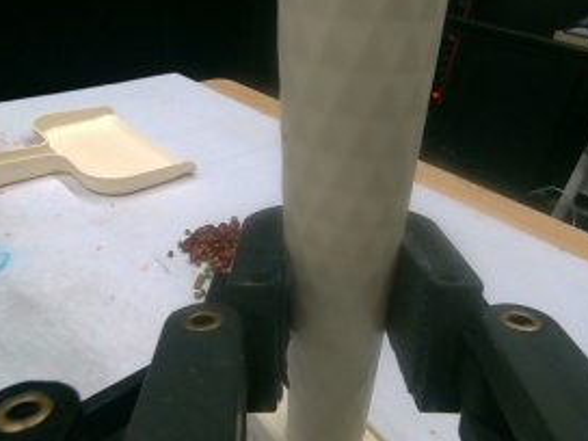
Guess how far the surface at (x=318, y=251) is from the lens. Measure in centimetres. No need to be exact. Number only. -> 8
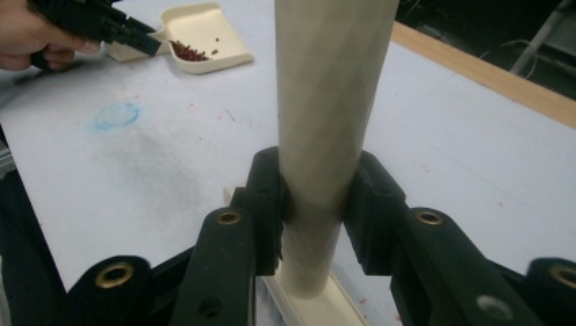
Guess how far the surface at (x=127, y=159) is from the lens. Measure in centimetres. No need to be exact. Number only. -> 30
